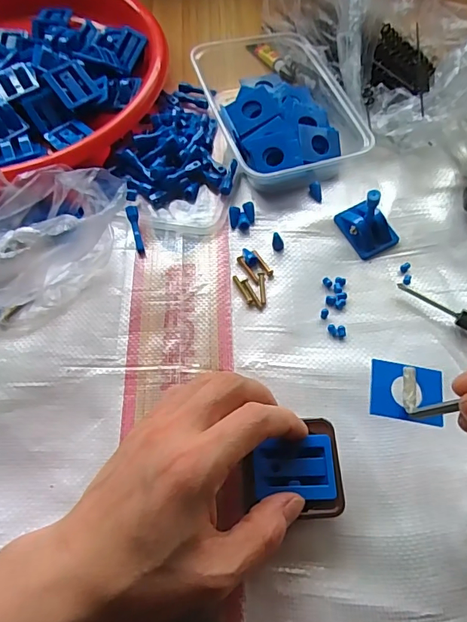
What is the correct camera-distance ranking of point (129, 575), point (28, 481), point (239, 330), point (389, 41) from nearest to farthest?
1. point (129, 575)
2. point (28, 481)
3. point (239, 330)
4. point (389, 41)

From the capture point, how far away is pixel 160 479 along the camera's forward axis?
20.6 centimetres

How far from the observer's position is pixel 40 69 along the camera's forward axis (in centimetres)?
42.6

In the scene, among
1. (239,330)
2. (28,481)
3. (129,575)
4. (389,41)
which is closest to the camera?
(129,575)

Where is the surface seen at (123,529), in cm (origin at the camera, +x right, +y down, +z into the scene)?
(-4.9, 9.7, 20.2)

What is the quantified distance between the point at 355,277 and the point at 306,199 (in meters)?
0.09

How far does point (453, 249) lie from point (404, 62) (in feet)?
0.66

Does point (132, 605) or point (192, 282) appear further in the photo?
point (192, 282)

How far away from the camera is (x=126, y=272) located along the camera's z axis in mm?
358

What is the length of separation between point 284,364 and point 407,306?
103mm

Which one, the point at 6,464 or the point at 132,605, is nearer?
the point at 132,605

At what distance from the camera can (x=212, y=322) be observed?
1.084 ft

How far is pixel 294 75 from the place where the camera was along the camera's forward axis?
0.45 m

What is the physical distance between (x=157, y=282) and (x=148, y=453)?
0.524 ft

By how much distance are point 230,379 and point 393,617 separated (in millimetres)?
151

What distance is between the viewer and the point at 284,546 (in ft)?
0.85

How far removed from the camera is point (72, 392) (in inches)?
12.20

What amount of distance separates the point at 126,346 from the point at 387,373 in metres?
0.18

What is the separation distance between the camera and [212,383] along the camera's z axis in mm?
248

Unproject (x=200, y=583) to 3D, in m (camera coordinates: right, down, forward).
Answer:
(-0.014, 0.121, 0.202)

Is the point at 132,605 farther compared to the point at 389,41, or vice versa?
the point at 389,41

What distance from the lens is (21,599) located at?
0.20m

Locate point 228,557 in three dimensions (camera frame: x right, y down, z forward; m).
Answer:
(-0.002, 0.113, 0.210)
